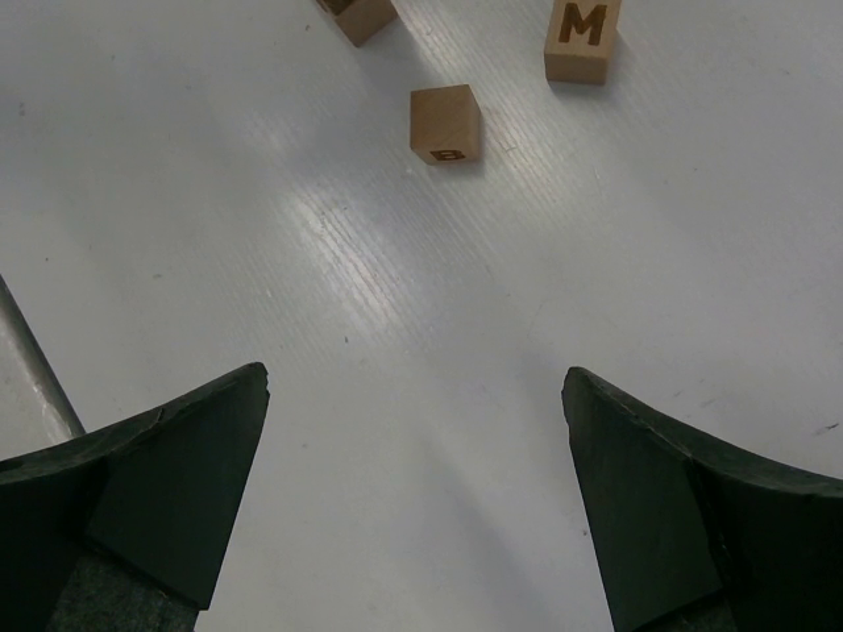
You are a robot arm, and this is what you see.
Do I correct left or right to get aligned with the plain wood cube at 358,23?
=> left
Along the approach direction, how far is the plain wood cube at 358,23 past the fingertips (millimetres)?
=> Approx. 214 mm.
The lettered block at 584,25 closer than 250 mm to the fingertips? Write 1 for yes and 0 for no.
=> 1
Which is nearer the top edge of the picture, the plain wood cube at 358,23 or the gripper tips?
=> The plain wood cube at 358,23.
